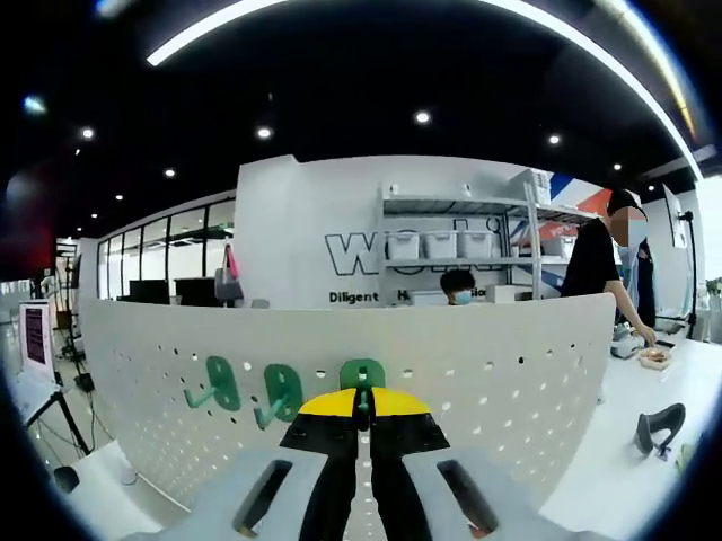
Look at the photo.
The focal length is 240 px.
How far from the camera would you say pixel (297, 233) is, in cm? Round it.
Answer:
256
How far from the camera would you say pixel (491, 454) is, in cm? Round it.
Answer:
13
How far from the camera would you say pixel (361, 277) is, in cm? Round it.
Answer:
255
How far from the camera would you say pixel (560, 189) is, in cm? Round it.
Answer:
242
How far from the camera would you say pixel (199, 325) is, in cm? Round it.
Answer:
14
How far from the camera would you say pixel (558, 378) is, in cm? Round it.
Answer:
12
